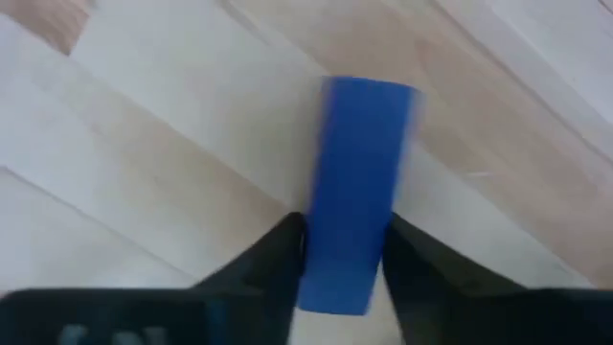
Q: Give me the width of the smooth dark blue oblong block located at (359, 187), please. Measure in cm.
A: 2.3 cm
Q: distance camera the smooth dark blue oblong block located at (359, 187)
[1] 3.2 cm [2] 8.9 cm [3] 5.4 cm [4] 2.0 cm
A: 2
